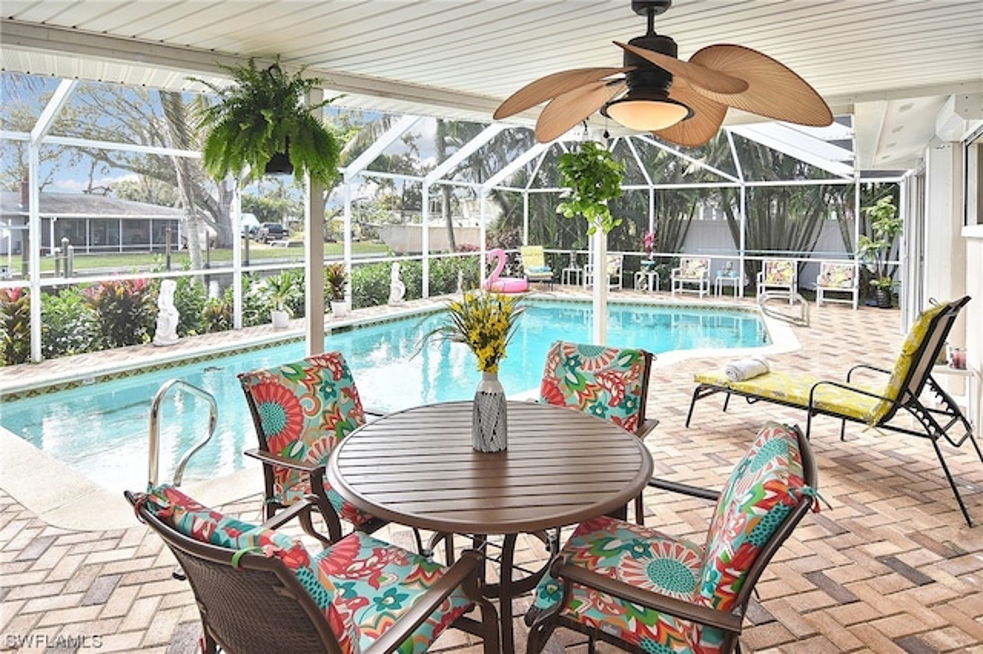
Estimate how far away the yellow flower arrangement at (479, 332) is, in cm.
249.0
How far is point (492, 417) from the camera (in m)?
2.52
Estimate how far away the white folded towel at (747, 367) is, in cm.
492.6
